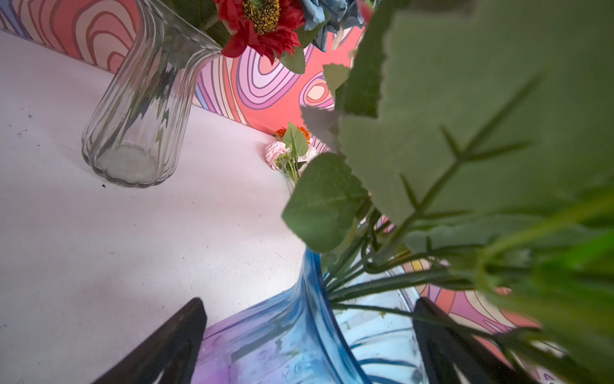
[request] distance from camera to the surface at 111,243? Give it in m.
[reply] Roughly 0.235 m from the viewpoint.
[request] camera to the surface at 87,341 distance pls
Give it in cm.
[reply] Maybe 18.1 cm.
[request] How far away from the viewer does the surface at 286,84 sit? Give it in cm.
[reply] Looks like 64.1 cm.
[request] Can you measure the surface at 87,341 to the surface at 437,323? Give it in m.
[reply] Approximately 0.266 m.
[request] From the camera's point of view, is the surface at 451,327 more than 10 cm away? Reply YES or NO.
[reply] NO
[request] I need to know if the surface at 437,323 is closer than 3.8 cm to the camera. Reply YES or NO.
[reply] NO
